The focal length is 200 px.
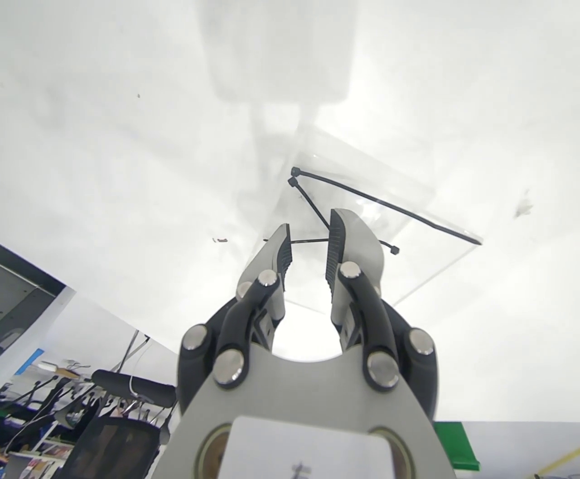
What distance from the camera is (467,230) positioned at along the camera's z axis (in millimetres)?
135

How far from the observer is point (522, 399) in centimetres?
27.5

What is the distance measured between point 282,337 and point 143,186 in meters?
0.208

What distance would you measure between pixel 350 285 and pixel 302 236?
7.6 centimetres

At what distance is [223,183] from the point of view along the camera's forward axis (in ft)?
0.427

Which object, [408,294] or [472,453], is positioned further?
[472,453]

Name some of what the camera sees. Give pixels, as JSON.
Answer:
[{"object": "longest zip tie", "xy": [388, 205]}, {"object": "clear shallow tray", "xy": [408, 181]}]

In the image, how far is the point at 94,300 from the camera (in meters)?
0.228

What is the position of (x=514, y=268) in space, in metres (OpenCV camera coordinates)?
(0.154, 0.033, 0.150)

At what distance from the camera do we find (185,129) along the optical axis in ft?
0.370

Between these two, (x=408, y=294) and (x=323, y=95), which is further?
(x=408, y=294)

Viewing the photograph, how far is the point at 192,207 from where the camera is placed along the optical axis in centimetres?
14.3

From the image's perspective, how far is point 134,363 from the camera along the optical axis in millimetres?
1893

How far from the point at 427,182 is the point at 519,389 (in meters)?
0.343

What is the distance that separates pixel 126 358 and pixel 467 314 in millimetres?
2016

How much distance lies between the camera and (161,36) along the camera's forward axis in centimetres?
9.0

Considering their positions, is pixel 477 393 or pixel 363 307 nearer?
pixel 363 307

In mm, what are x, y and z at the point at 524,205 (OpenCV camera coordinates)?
(131, -11, 122)
